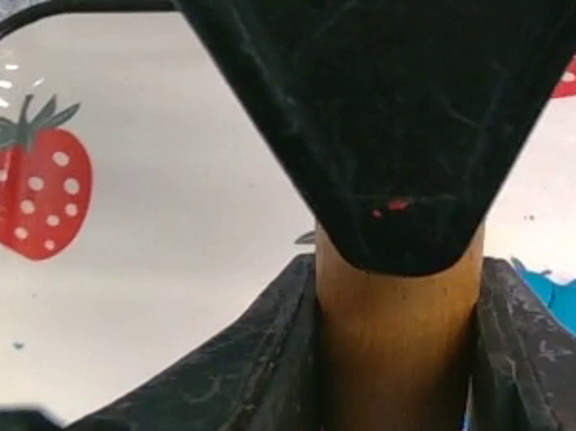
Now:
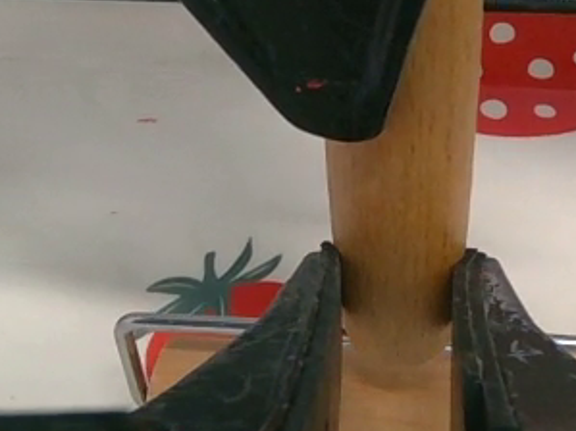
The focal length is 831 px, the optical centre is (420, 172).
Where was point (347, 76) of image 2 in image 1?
moved
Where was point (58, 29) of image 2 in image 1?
out of view
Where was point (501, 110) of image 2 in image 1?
out of view
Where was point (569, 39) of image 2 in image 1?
out of view
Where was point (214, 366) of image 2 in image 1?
on the gripper
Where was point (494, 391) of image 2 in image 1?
on the gripper
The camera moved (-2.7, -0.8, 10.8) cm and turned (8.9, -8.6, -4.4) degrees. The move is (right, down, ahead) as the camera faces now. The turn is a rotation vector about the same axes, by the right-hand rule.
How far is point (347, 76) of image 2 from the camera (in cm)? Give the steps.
Same point in image 1: it moved, so can't triangulate
Depth ≈ 10.1 cm
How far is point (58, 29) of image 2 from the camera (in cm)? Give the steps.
Same point in image 1: out of view, so can't triangulate
Depth ≈ 27.8 cm
